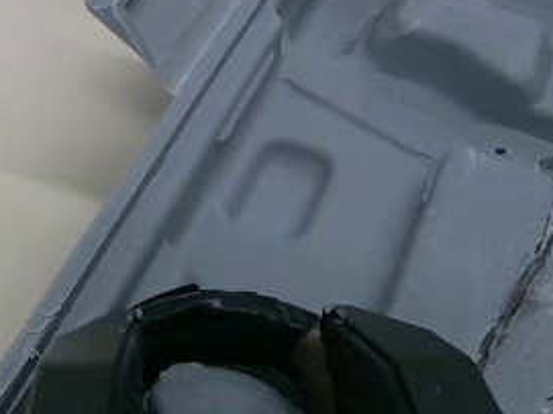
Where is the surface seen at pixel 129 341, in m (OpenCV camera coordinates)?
(-0.016, 0.015, 0.087)

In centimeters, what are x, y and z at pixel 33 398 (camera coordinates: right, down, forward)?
(-2.3, 1.8, 7.2)

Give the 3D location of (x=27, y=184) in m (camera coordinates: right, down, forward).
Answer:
(-0.046, -0.004, 0.143)

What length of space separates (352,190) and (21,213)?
58 millimetres

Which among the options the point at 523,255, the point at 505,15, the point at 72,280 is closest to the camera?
the point at 72,280

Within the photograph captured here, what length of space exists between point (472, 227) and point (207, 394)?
2.02 inches

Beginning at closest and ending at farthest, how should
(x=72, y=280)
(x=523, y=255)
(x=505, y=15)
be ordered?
(x=72, y=280) < (x=523, y=255) < (x=505, y=15)

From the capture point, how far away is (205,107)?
0.138 meters

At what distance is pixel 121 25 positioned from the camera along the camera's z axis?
0.128 meters

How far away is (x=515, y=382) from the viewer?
0.117 m

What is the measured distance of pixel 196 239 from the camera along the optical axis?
12.3cm

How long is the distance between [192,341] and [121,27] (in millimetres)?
53

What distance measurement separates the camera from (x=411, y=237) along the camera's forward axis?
130 millimetres

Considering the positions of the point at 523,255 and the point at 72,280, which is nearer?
the point at 72,280

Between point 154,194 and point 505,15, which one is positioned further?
point 505,15

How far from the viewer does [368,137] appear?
0.477 ft

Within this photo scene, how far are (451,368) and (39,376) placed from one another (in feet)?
0.132

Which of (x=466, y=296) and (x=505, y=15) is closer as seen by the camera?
(x=466, y=296)

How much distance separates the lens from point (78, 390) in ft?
0.243

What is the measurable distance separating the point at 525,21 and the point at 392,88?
1.17 inches

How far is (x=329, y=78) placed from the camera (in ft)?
0.503

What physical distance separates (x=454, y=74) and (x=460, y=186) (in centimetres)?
2.8

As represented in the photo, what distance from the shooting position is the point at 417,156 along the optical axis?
0.144 m
